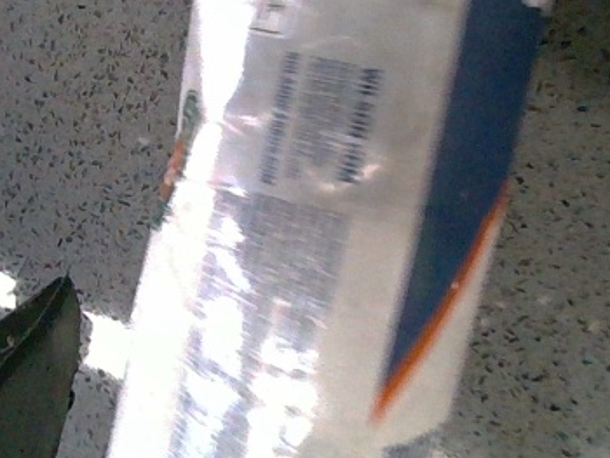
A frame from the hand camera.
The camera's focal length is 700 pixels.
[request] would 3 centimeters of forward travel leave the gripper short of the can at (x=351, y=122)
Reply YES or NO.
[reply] NO
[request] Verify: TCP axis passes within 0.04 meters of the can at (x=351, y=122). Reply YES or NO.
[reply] YES
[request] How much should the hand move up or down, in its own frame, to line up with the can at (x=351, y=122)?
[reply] 2.2 centimeters up
